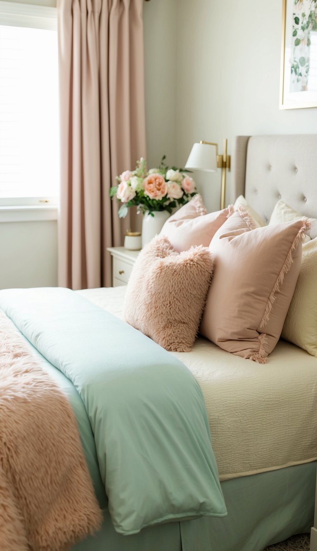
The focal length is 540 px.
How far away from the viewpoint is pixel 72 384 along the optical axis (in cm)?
152

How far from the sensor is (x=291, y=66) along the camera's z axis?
2.57m

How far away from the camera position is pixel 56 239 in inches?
142

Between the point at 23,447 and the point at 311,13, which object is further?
the point at 311,13

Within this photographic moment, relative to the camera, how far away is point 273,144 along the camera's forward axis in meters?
2.61

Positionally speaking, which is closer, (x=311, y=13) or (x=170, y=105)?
(x=311, y=13)

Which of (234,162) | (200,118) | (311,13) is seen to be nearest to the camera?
(311,13)

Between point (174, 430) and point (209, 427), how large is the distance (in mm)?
141

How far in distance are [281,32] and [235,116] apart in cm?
58

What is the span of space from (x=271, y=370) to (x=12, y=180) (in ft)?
7.79

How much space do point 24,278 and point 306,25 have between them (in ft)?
7.33

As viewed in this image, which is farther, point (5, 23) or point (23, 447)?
point (5, 23)

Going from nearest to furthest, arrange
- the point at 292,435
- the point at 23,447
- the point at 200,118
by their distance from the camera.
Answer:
the point at 23,447 → the point at 292,435 → the point at 200,118

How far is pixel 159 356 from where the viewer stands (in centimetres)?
159

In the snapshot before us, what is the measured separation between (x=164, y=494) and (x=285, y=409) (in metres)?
0.48

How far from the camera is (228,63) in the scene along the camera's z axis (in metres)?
3.12

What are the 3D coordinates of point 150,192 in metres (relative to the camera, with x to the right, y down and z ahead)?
(-0.05, -0.47, 3.07)

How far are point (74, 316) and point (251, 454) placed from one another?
797mm

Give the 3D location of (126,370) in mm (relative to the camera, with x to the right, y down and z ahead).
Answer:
(-89, 261, 1494)

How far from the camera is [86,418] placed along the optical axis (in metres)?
1.41

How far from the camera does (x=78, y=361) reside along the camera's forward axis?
1554 mm

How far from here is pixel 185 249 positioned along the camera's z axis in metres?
2.19

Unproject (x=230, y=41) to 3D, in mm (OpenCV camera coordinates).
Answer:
(407, -1329, 3088)
